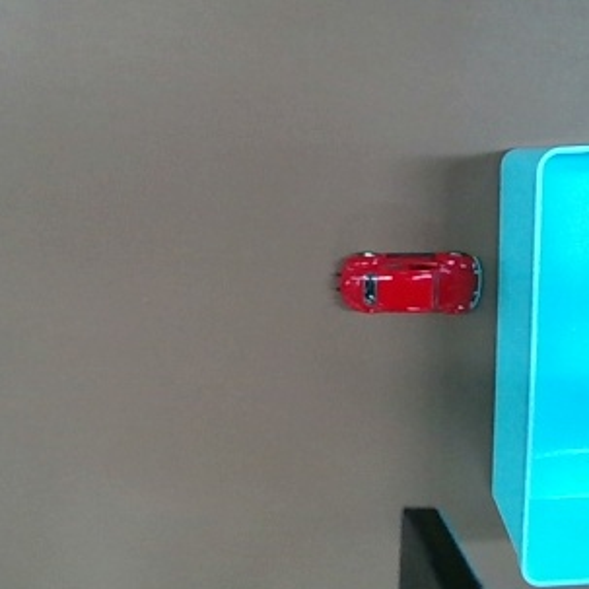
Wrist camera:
Question: Panning which way, left or right, would carry the glossy red beetle toy out of view before it ever reaches the centre?
Answer: Left.

Question: To get the glossy red beetle toy out of the picture by the shortest sideways route, do I slide it right or left?
Answer: Right.

